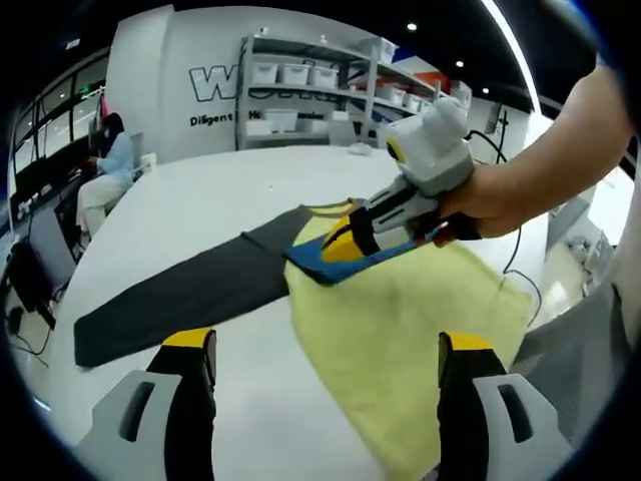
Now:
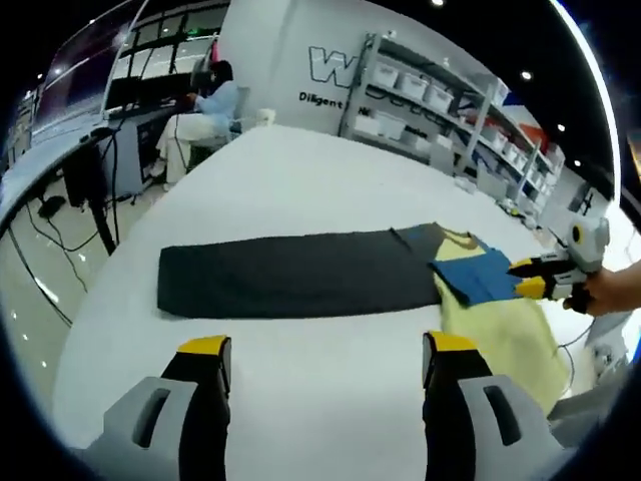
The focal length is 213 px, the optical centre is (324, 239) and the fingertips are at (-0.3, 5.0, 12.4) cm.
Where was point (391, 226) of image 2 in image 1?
[244, 231]
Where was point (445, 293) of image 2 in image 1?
[292, 281]
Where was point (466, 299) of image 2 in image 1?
[323, 277]
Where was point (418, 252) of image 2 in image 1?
[271, 245]
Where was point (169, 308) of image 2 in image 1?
[87, 363]
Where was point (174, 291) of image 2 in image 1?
[87, 348]
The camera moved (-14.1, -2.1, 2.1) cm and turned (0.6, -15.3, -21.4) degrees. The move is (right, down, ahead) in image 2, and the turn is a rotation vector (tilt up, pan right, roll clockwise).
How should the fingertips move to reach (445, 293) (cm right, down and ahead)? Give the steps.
Match in image 1: (292, 281)
Lens distortion: too large to triangulate
Depth ≈ 24.0 cm
Right of the camera ≈ 15.8 cm
Down from the camera ≈ 7.0 cm
Offset = (right, down, depth) - fingertips = (15.8, 7.0, 24.0) - (-0.3, 5.0, 12.4) = (16.1, 2.0, 11.6) cm
Between the fingers? no
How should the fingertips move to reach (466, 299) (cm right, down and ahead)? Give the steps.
Match in image 1: (323, 277)
Lens distortion: too large to triangulate
Depth ≈ 23.7 cm
Right of the camera ≈ 19.5 cm
Down from the camera ≈ 8.2 cm
Offset = (right, down, depth) - fingertips = (19.5, 8.2, 23.7) - (-0.3, 5.0, 12.4) = (19.8, 3.2, 11.3) cm
Between the fingers? no
